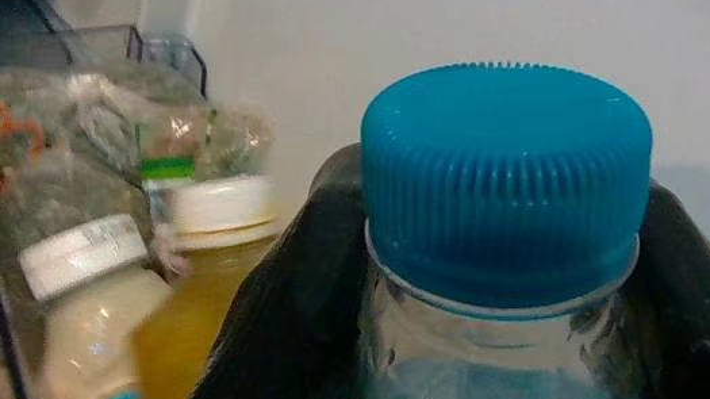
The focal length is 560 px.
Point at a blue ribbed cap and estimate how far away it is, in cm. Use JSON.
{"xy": [506, 172], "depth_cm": 5.6}
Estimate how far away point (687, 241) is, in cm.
6.7
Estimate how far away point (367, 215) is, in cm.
6.8
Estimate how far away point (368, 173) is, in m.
0.064
